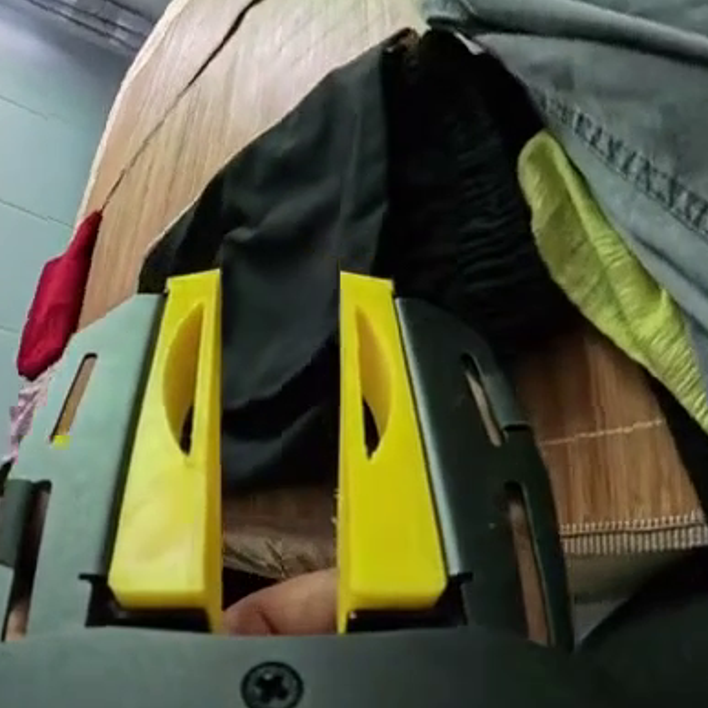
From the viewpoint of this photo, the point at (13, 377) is 1810 mm away.
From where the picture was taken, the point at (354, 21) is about 467 mm away.
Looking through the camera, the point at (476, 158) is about 230 mm away.
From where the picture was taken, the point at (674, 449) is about 176 mm away.
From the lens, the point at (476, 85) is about 236 mm away.
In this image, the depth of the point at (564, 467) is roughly 210 mm.
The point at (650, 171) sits 163 mm from the camera.
